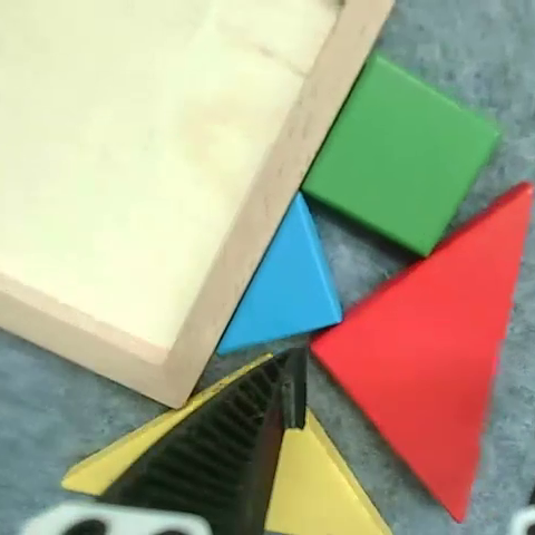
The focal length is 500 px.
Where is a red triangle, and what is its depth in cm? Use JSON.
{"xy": [438, 334], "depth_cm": 12.8}
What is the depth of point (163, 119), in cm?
12.0
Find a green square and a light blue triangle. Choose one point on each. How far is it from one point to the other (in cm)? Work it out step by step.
Green square: at (402, 154), depth ~ 11.7 cm
Light blue triangle: at (282, 290), depth ~ 12.6 cm
Offset across the image ~ 4.3 cm
Depth offset = 12.6 - 11.7 = 0.9 cm
Total distance = sqrt(offset across the image**2 + depth offset**2) = sqrt(4.3**2 + 0.9**2) = 4.4 cm
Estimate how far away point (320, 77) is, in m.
0.11
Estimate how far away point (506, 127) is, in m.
0.12
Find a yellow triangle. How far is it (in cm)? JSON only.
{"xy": [304, 479], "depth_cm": 13.6}
